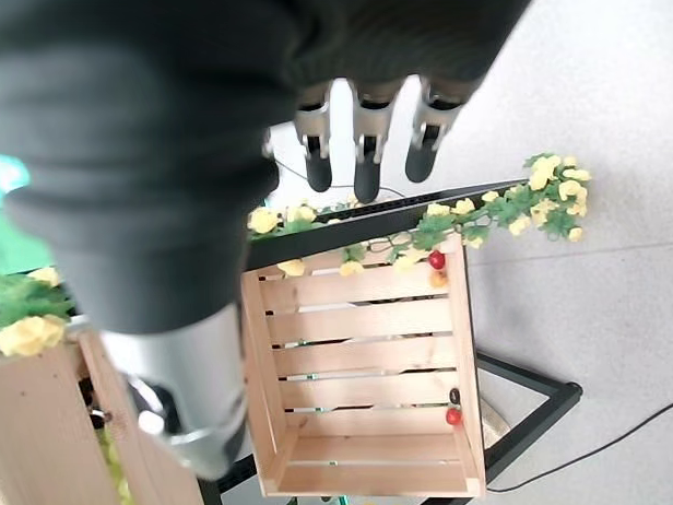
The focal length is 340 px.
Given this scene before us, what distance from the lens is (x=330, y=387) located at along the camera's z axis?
0.73 meters

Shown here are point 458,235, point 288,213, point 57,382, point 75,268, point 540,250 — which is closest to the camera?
point 75,268

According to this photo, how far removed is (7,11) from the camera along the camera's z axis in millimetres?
40

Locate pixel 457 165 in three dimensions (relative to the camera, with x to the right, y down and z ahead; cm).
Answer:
(38.1, -27.4, 113.0)

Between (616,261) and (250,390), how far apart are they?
842 mm

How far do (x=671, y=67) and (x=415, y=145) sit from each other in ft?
2.82

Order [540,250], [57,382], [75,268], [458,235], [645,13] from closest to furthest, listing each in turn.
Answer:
1. [75,268]
2. [57,382]
3. [458,235]
4. [645,13]
5. [540,250]

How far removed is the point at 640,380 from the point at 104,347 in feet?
3.45

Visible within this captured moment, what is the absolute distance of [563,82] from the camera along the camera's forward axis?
0.85 m

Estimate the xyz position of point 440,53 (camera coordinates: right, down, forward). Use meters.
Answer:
(0.023, -0.044, 0.080)

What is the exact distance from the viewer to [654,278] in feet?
2.48

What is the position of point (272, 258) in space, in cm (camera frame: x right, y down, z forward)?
(-7.1, 0.7, 37.9)

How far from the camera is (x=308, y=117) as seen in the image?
0.484 feet

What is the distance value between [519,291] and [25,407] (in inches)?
41.72

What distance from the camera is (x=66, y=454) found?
0.787 ft

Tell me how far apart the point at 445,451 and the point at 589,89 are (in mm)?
833

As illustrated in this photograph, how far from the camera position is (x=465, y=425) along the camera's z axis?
639 millimetres

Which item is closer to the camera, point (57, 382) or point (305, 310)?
point (57, 382)

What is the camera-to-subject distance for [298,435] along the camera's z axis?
2.452 feet

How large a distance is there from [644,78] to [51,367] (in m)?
1.05

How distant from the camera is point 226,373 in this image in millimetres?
75

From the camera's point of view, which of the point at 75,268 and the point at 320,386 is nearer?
the point at 75,268

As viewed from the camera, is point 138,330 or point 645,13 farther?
point 645,13
